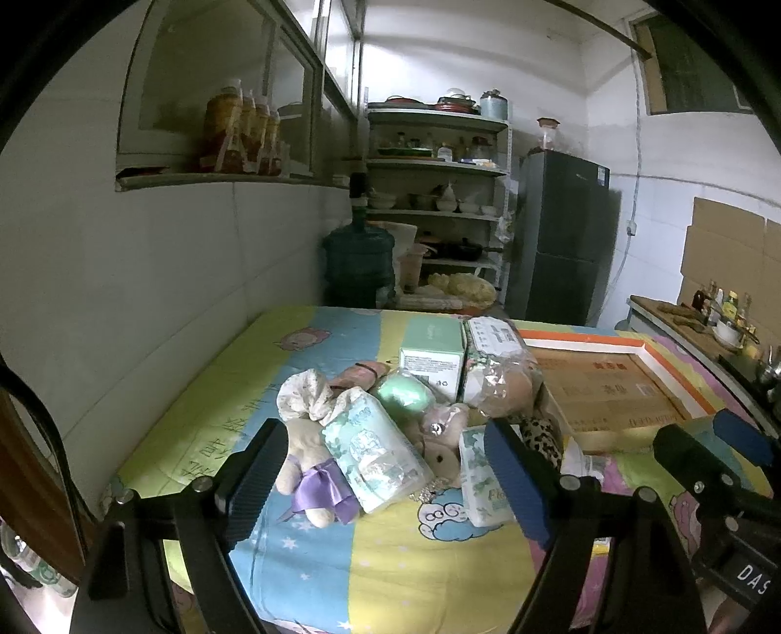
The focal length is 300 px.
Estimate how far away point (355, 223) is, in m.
1.036
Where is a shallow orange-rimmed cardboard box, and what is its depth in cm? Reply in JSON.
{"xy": [608, 390], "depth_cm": 32.9}
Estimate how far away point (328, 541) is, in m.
0.178
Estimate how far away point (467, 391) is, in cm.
30.8
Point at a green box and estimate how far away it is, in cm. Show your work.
Location: (432, 346)
Endpoints: (400, 351), (463, 361)
Size in pixels = √((463 - 400)² + (361 - 351)²) = 64 px
True size ≈ 6.6 cm
Depth = focal length × true size / size in pixels = 300 × 6.6 / 64 = 30.9 cm
